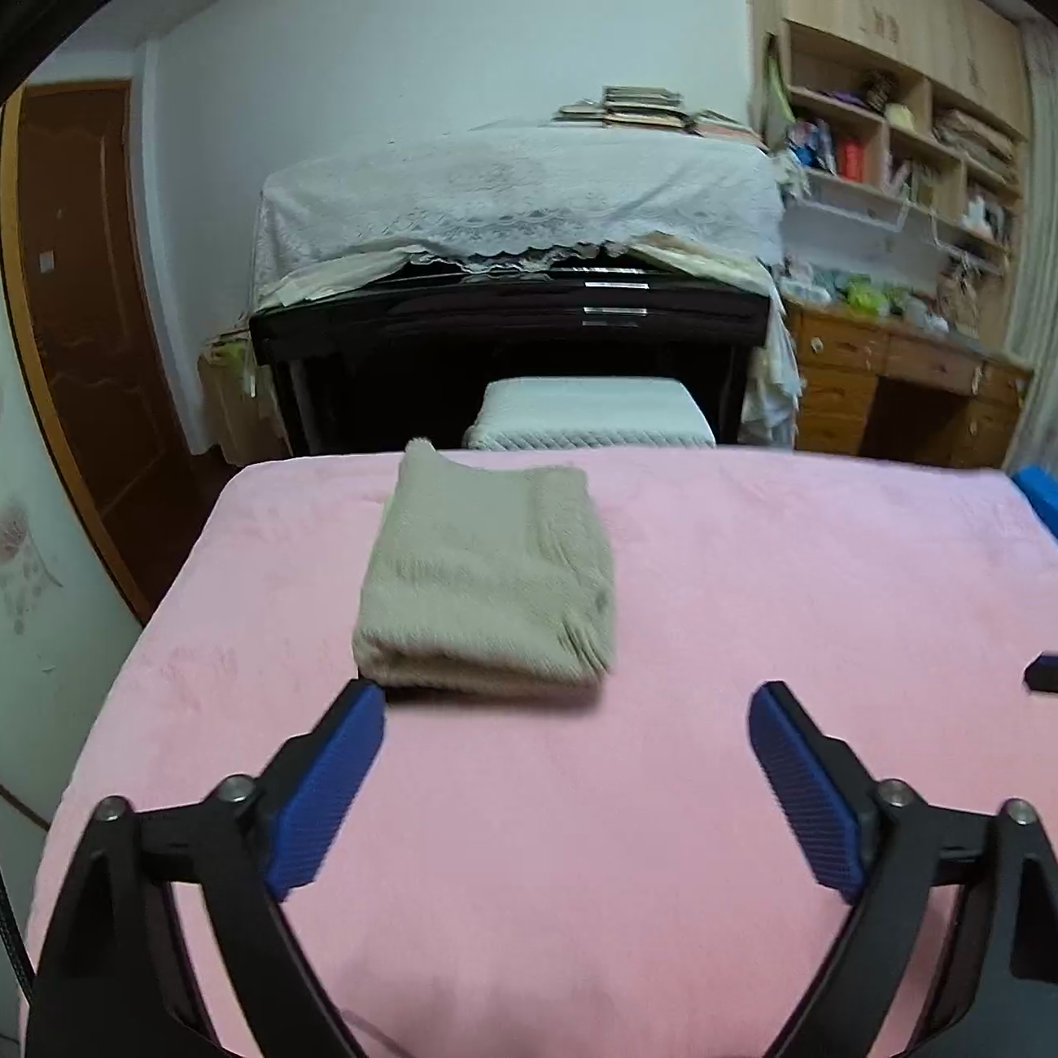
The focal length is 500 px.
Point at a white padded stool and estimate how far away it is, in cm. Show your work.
Pixel: (587, 415)
Edge pixels: (478, 415), (700, 410)
Span in pixels = sqrt((700 - 478)^2 + (415 - 410)^2) = 222 px
True span: about 55.6 cm
Depth = focal length * true span / span in pixels = 500 * 55.6 / 222 = 125.2 cm
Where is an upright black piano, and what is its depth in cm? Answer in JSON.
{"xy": [510, 325], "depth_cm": 128.3}
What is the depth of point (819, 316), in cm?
121.5
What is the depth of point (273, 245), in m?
1.192
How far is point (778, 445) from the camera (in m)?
1.447
